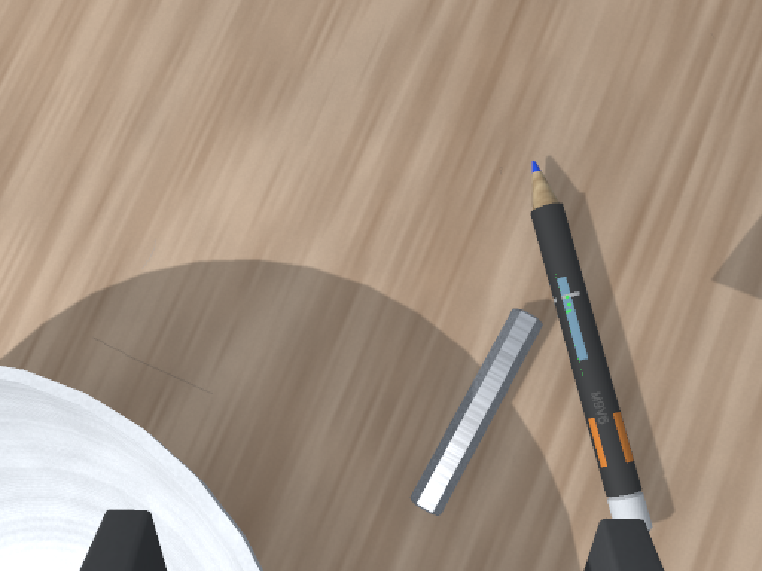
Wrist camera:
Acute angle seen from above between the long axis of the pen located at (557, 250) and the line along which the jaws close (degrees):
77 degrees
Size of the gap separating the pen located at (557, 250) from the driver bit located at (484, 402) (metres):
0.005m
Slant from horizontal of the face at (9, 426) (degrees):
54 degrees
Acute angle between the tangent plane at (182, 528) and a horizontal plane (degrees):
45 degrees
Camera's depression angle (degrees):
79 degrees
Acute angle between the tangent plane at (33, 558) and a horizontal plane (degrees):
7 degrees
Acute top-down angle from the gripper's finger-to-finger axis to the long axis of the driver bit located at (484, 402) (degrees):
62 degrees
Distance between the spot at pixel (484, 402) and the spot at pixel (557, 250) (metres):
0.049m
